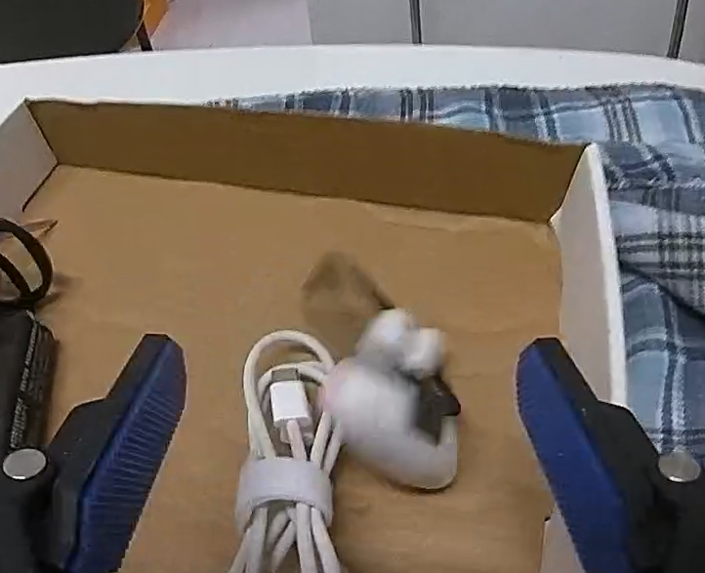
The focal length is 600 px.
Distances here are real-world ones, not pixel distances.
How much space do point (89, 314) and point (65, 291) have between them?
18mm

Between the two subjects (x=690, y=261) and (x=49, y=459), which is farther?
(x=690, y=261)

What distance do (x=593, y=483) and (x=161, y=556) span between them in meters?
0.125

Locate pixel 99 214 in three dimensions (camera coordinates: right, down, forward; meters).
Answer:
(-0.108, -0.028, 0.238)

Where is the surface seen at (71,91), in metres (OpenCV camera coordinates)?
(-0.172, -0.114, 0.323)

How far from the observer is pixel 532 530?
154 millimetres

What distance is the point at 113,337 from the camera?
201 millimetres

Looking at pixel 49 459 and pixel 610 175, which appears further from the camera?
pixel 610 175

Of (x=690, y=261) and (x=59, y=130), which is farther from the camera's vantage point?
(x=59, y=130)

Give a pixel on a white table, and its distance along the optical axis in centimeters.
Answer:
(543, 69), 29.9 centimeters

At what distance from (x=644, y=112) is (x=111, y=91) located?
292mm

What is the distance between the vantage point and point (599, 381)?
145mm

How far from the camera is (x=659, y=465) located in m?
0.078

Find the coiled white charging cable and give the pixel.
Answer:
(278,561)

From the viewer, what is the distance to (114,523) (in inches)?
3.14

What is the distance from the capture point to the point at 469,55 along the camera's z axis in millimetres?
314

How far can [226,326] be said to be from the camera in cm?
20.2

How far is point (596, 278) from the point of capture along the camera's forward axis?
6.39 inches

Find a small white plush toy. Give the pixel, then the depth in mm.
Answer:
[397,416], 143 mm

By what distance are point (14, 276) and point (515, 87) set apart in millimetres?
245
